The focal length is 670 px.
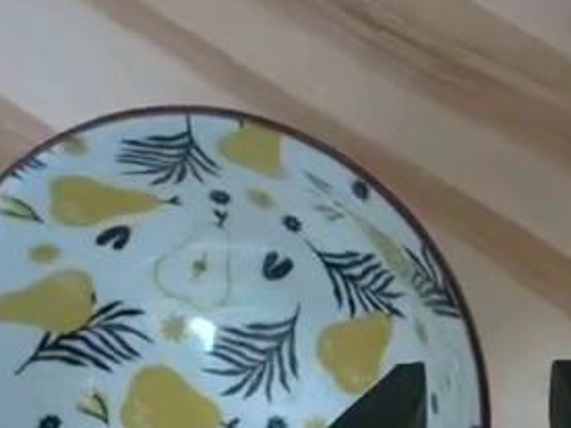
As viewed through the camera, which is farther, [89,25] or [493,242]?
[89,25]

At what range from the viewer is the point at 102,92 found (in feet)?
0.702

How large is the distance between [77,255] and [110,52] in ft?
0.224

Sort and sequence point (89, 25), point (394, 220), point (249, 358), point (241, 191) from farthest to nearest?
point (89, 25), point (249, 358), point (241, 191), point (394, 220)

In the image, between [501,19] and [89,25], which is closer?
[501,19]

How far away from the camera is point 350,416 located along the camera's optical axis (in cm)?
8.2

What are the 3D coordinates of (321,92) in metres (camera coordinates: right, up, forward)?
(0.011, 0.033, 0.191)

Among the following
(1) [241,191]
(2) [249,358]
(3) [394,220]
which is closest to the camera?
(3) [394,220]

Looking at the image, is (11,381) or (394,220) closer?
(394,220)

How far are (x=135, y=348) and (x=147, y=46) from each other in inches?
3.38

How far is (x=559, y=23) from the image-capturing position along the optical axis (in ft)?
0.554

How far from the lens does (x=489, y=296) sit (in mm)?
174

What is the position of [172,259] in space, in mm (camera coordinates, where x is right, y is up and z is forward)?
(-28, -12, 184)

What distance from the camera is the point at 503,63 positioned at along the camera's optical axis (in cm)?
17.4

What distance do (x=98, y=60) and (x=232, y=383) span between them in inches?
3.99

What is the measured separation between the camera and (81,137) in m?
0.150

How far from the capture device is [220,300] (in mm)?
189

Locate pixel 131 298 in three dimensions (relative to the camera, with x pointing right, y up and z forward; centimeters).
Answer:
(-3.9, -2.3, 18.6)

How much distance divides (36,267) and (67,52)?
7.6 centimetres

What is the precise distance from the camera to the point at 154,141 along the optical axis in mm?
151

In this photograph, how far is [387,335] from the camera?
0.172m

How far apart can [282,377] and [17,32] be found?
129 millimetres

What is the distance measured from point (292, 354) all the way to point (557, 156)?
0.089 metres
